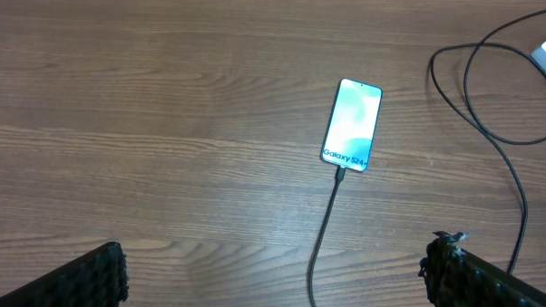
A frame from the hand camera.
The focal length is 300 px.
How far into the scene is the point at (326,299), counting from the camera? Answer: 41.3 cm
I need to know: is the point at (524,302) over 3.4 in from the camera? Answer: no
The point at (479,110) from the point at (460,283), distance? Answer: 55.6 cm
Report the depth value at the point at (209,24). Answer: 54.7 cm
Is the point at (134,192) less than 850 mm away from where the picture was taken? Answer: yes
